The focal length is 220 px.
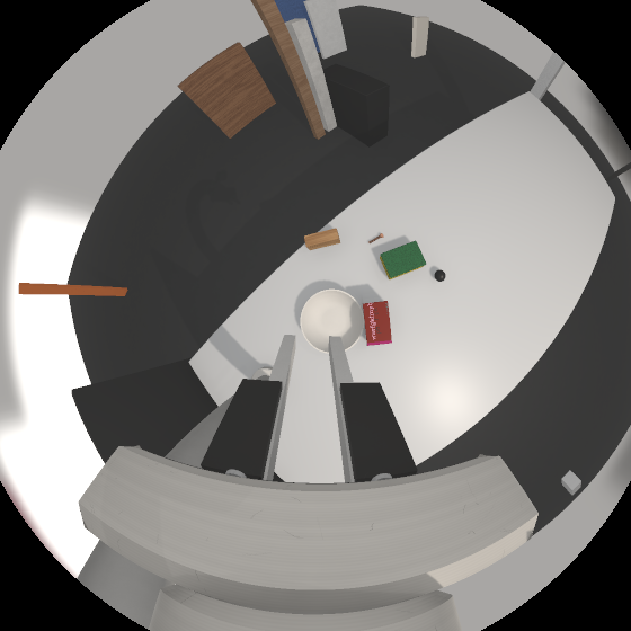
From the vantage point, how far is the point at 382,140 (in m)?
1.284

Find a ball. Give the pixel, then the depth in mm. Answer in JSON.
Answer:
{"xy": [440, 275], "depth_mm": 415}

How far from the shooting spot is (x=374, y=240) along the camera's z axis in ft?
1.520

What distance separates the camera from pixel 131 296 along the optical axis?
75.85 inches

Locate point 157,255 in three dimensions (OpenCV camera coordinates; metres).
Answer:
(-1.611, -0.613, 1.797)

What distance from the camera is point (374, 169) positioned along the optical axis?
131.5cm

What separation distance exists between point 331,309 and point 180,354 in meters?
1.813

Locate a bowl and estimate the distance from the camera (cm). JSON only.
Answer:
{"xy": [331, 319], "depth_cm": 49.3}

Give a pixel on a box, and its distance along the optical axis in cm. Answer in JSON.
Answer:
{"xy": [376, 322], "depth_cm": 41.1}

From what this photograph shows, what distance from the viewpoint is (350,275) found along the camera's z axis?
1.588 feet

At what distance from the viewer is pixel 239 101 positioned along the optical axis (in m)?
1.242

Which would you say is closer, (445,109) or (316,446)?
(316,446)

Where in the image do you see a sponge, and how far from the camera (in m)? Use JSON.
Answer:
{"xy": [402, 259], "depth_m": 0.425}

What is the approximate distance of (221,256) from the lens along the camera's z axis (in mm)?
1603

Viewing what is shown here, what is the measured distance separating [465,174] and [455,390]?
0.554 meters

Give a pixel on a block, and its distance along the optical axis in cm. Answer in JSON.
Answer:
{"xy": [322, 239], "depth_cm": 46.1}

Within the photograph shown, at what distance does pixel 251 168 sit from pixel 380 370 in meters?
1.853

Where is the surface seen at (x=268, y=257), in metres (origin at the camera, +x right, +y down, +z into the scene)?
(-0.331, -0.411, 1.510)

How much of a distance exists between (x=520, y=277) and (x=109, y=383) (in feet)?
3.300

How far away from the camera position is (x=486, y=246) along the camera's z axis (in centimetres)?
40.5

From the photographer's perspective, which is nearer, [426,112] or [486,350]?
[486,350]

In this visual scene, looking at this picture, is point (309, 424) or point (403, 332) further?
point (309, 424)
